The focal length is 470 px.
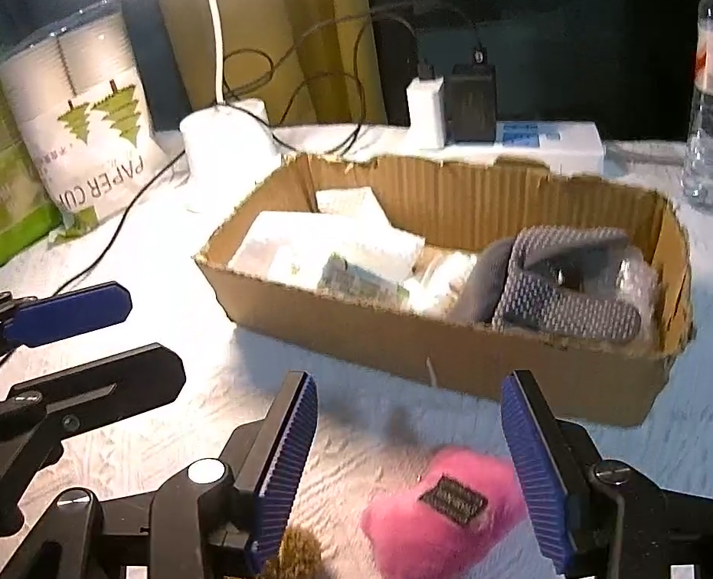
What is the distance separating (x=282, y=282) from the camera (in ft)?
0.801

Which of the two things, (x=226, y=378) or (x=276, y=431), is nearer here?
(x=276, y=431)

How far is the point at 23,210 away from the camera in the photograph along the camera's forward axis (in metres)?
0.436

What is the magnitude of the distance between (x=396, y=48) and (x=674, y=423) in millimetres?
673

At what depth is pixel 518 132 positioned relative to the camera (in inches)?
15.99

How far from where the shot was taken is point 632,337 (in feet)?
0.601

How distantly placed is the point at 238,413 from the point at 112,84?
343 millimetres

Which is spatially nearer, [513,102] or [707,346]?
[707,346]

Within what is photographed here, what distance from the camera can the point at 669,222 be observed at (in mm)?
218

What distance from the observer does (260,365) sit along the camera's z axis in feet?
0.930

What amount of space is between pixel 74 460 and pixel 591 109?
95.7cm

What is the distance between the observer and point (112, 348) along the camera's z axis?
0.316m

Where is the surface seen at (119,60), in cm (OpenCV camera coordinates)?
(-24.4, -22.1, 39.0)

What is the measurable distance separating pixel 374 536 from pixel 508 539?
0.059m

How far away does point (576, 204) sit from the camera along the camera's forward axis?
0.857ft

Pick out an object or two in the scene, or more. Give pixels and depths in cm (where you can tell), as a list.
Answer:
- pink plush toy [442,514]: 16.3 cm
- bear [278,568]

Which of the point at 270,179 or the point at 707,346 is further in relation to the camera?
the point at 270,179

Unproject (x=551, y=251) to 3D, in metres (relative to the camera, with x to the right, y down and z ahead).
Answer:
(0.096, -0.018, 0.220)
